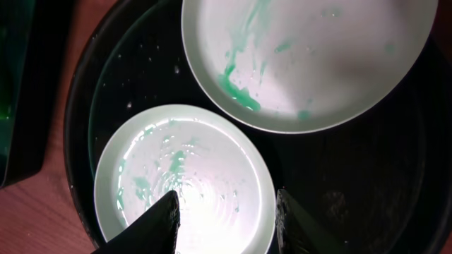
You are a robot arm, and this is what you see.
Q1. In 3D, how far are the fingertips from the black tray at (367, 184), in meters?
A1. roughly 0.156 m

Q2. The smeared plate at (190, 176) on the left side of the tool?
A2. yes

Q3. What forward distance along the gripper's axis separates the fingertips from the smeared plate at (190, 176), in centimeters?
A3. 11.7 cm ahead.

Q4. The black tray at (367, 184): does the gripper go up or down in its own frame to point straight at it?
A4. It's down in the gripper's frame.

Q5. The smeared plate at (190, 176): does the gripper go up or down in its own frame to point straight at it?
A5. It's down in the gripper's frame.

